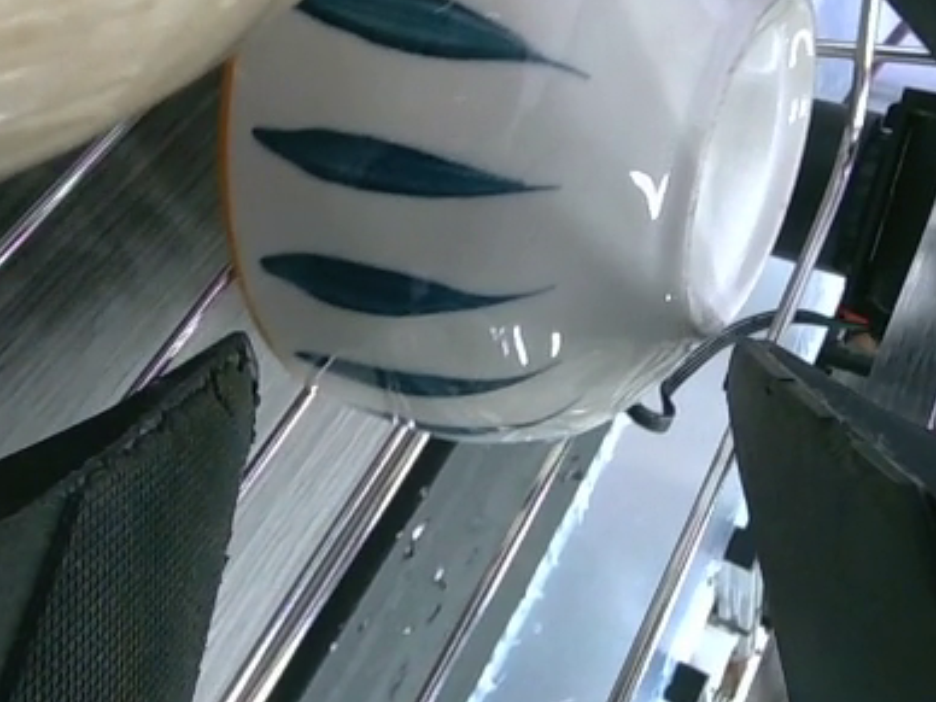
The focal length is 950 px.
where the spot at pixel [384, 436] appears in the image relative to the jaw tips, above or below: below
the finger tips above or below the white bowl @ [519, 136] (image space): below
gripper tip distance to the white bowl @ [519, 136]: 5.0 centimeters
